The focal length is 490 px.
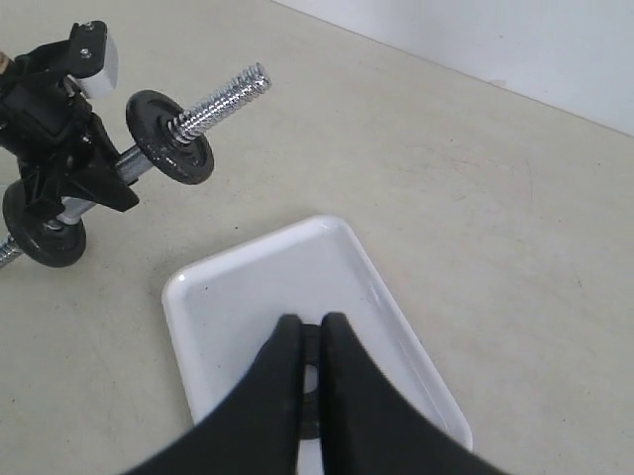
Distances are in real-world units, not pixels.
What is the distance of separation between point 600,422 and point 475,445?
0.335ft

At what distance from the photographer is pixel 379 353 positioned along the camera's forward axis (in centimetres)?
43.2

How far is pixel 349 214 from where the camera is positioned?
20.70 inches

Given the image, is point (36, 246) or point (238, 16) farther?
point (238, 16)

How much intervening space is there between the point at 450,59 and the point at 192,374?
503mm

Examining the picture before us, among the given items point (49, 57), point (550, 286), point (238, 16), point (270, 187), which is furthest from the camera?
point (238, 16)

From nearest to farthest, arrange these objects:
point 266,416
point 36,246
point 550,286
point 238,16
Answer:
point 266,416 → point 36,246 → point 550,286 → point 238,16

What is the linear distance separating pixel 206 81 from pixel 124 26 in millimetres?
209

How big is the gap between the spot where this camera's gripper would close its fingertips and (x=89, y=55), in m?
0.31

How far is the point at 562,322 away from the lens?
0.44m

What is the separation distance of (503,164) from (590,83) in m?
0.13

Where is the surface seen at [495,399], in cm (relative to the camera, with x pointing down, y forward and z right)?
(14.9, 40.3, 14.8)

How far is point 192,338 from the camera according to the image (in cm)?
45.0

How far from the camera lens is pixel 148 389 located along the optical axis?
0.42m

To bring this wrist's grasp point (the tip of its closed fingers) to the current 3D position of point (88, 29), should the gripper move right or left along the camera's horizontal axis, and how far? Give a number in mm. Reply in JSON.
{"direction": "left", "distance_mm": 166}

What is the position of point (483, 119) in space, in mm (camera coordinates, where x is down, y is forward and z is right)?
(-120, 600, 206)

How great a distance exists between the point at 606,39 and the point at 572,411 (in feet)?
1.22

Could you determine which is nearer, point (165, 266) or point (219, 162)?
point (165, 266)

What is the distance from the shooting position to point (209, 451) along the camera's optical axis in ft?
0.21

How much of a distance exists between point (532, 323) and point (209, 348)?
0.29 m

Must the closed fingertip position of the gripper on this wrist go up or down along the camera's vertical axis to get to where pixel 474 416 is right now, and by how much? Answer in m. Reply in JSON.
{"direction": "down", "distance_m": 0.128}

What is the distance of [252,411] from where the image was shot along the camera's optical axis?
0.07m

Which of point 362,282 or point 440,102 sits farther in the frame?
point 440,102

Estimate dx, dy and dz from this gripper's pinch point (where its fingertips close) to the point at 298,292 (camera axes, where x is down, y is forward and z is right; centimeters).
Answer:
(4.1, 35.3, -1.6)

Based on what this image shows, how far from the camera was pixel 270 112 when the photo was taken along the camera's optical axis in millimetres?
633

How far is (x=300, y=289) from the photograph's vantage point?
1.557ft

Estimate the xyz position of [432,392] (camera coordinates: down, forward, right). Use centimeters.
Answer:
(14.5, 40.7, 9.7)
